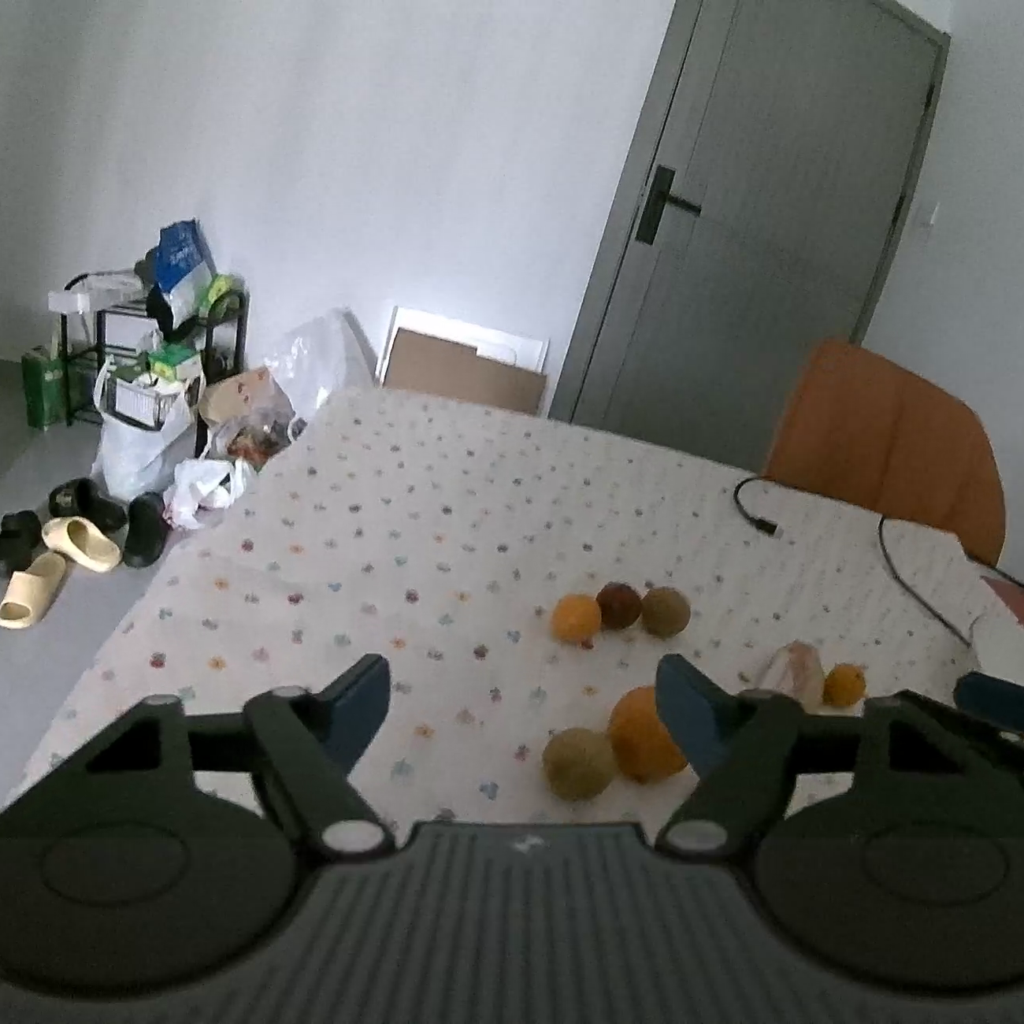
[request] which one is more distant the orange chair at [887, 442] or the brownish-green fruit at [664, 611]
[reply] The orange chair.
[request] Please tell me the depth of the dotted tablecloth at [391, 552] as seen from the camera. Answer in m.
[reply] 0.314 meters.
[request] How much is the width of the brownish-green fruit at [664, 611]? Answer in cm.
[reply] 2.8 centimeters.
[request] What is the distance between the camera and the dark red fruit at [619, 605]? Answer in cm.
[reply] 30.2 centimeters.
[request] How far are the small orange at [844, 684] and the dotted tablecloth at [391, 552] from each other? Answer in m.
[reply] 0.266 meters.
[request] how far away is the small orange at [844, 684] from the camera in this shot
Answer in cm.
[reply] 29.1 centimeters.
